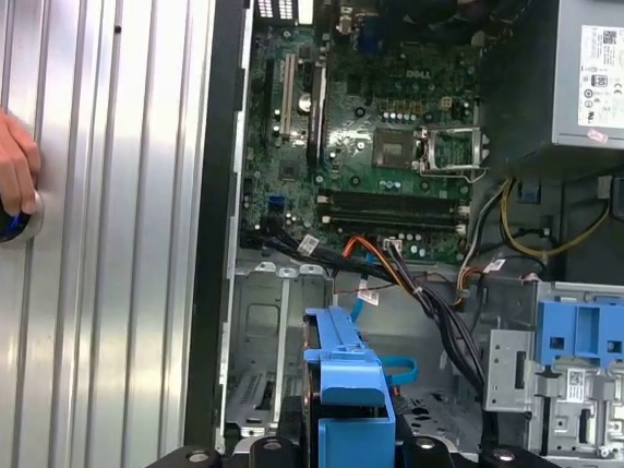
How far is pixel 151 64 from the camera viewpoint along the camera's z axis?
49.1 cm

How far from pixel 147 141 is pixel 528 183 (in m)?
0.425

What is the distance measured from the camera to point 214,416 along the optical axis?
30.2 centimetres

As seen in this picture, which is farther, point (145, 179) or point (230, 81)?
point (145, 179)

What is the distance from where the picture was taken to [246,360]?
1.525 feet

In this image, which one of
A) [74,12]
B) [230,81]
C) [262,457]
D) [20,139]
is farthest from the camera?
[74,12]

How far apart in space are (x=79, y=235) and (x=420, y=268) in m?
0.377

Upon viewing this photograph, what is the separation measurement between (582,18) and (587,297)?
8.43 inches

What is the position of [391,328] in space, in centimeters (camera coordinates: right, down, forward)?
(8.8, 10.6, 47.7)

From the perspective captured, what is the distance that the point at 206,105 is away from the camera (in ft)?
1.018

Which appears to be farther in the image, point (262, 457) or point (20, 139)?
point (20, 139)

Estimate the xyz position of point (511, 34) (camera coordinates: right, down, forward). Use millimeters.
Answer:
(187, -188, 409)

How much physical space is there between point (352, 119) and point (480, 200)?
0.166 m

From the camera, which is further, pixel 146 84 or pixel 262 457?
pixel 146 84

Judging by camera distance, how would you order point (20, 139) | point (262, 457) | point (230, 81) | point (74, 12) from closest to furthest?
1. point (262, 457)
2. point (230, 81)
3. point (20, 139)
4. point (74, 12)

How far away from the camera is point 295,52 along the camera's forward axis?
0.475 metres

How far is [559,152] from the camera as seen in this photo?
0.347 metres

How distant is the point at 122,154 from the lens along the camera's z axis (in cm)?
48.3

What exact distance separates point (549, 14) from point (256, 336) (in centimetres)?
39.9

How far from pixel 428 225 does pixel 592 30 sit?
21.1 centimetres

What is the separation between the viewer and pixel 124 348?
46.9 centimetres

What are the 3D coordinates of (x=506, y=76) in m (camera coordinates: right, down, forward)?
(0.188, -0.151, 0.419)

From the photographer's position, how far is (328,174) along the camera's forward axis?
0.467 meters
